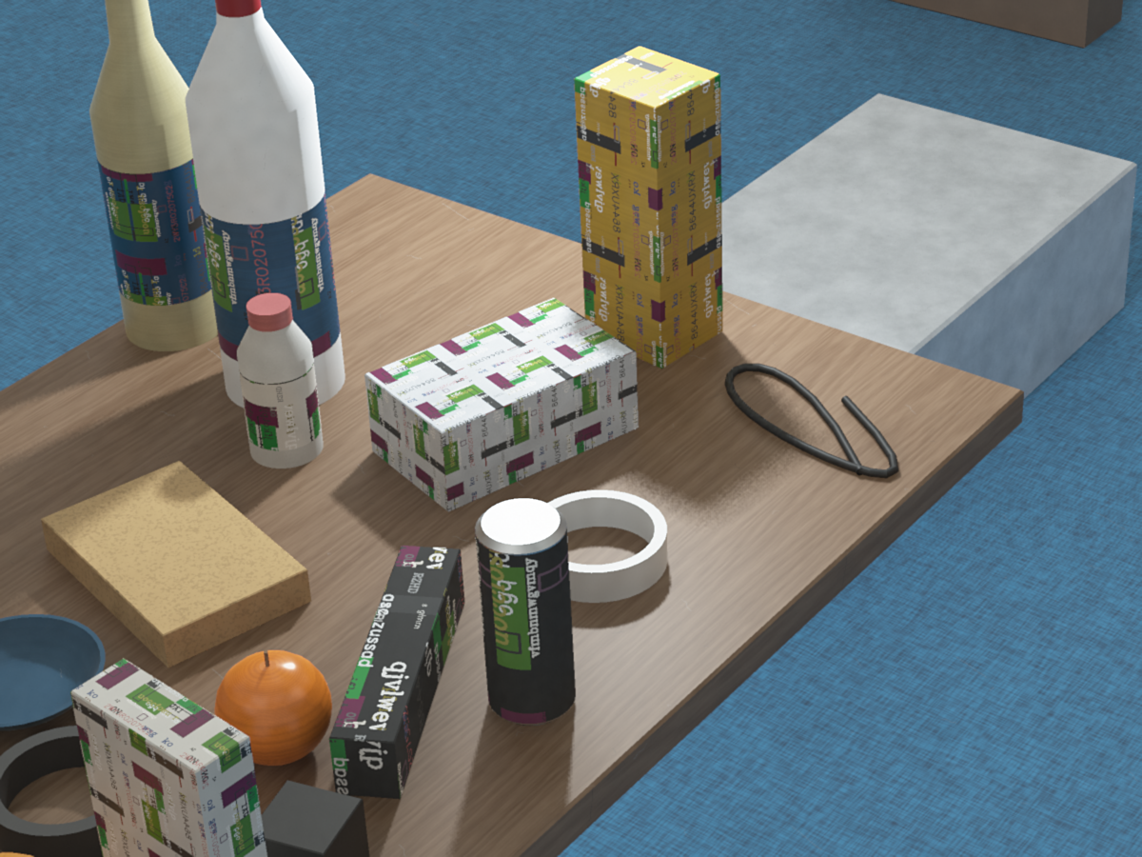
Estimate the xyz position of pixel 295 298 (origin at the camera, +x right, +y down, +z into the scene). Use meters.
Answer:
(-0.194, -0.091, 1.718)

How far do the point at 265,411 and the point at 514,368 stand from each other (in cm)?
17.4

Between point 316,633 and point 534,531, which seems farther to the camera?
point 316,633

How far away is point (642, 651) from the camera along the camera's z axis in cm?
151.7

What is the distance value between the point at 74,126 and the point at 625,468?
233.0 centimetres

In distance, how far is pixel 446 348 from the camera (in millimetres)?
1705

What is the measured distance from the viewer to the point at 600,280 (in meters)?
1.798

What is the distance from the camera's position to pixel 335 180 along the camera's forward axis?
3622mm

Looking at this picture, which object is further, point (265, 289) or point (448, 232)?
point (448, 232)

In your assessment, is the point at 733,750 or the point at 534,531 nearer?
the point at 534,531

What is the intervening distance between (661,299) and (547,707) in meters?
0.411

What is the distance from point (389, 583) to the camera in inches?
59.65

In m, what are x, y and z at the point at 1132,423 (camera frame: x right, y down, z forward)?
(0.686, -0.006, 2.990)

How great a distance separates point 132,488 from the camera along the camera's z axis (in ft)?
5.398

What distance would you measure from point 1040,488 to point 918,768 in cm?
52.7

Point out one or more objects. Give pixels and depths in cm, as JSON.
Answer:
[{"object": "bottle", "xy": [262, 189], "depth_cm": 166.6}]

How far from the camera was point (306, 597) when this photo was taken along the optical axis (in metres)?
1.570

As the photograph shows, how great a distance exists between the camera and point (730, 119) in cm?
373.6
